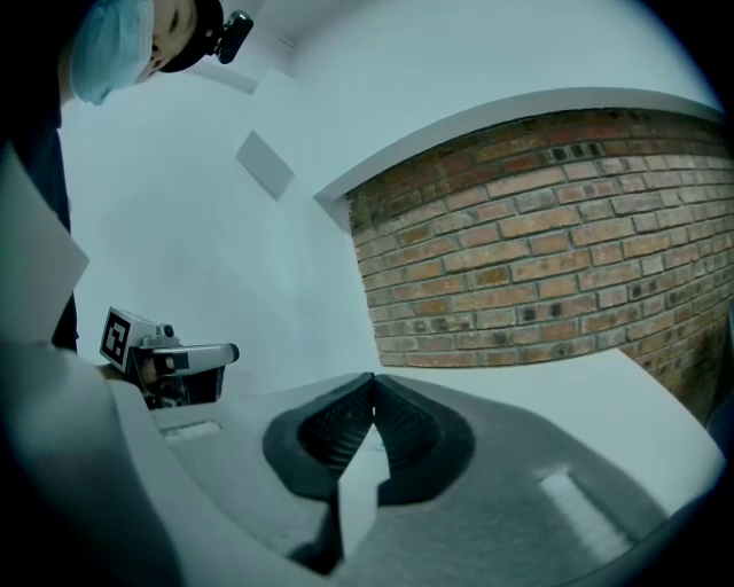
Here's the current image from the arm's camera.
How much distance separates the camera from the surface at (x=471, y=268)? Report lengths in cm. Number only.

45.1

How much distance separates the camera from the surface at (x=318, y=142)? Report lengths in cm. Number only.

49.5

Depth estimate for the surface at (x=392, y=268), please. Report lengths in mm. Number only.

586

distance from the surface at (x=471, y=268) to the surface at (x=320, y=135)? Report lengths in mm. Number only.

681

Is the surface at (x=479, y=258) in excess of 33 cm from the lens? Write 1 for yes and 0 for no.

1

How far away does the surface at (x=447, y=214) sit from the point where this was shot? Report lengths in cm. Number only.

47.0

